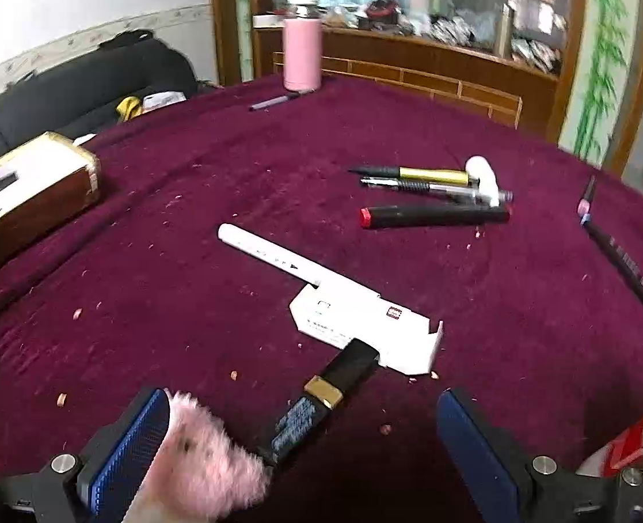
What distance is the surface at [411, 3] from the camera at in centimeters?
Close to 103.1 cm.
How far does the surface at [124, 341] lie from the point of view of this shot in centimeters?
I'd say 18.4 cm.
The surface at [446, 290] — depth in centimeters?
It's about 22.4 cm away.
